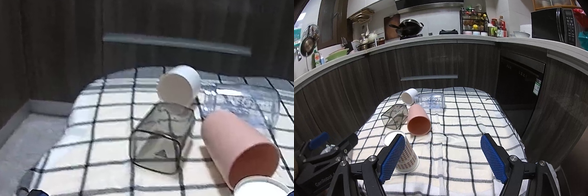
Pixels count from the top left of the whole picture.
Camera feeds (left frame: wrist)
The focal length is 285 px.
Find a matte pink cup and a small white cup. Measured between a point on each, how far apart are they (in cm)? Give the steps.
Matte pink cup: at (238, 147), depth ≈ 31.6 cm
Small white cup: at (178, 85), depth ≈ 48.9 cm
Gap in the image plane ≈ 10.7 cm
Depth gap = 48.9 − 31.6 = 17.3 cm
Straight-line distance = √(gap in the image plane² + depth gap²) = √(10.7² + 17.3²) = 20.3 cm
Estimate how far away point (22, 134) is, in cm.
120.9
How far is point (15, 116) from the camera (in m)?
1.18
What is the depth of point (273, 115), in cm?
44.1
